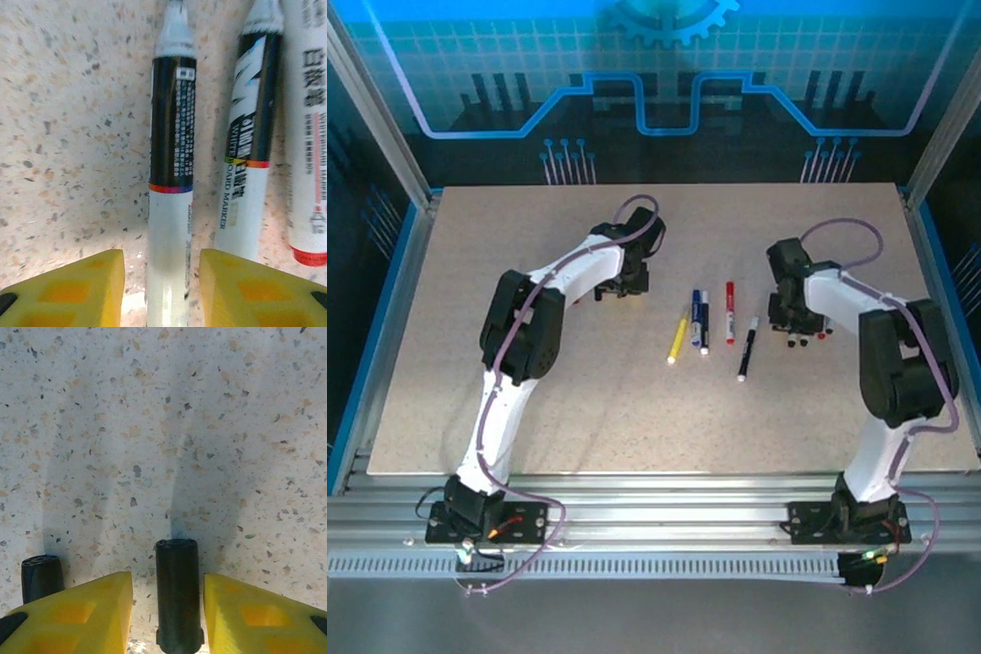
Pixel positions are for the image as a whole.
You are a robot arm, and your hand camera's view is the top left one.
alignment move for the markers at (311, 128) in cm? Reply in plain English.
5.1 cm right and 4.0 cm up in the end effector's frame.

Tell me how far the end effector's fingertips are from the uncapped pen at (170, 163). Give it in cm. Reply in plain English.
Something like 3.3 cm.

Would the gripper still be short of the markers at (311, 128) after advancing 4.8 cm in the direction it points? Return a boolean.
False

